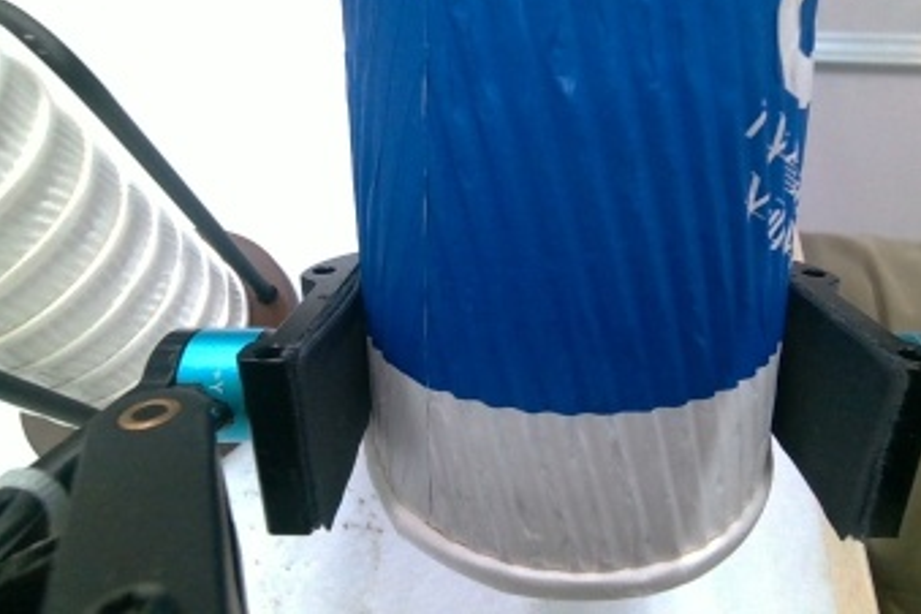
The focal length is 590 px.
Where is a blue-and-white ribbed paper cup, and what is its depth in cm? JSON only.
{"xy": [577, 91], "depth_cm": 6.0}
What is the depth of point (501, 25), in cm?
5.9
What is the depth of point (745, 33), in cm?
6.0
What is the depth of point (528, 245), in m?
0.07
